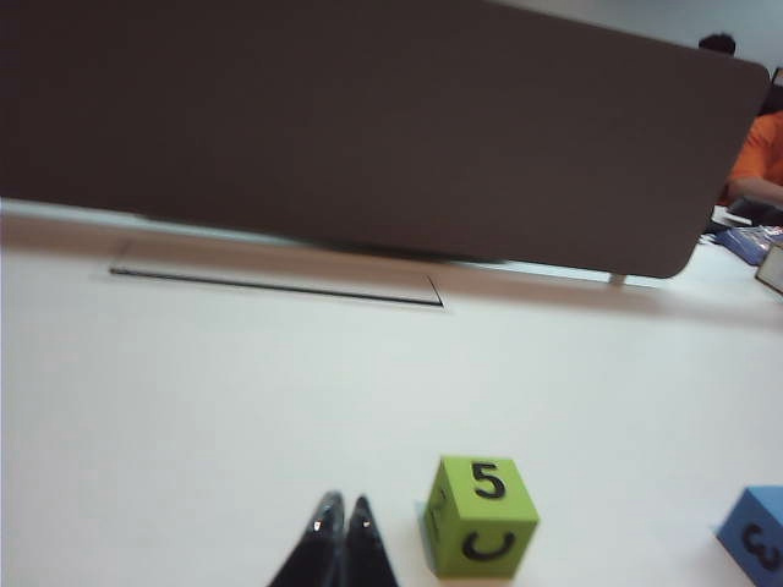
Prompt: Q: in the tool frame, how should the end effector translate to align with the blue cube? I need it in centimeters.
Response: right by 25.0 / down by 25.1

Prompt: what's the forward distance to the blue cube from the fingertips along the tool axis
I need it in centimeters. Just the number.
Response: 19.5

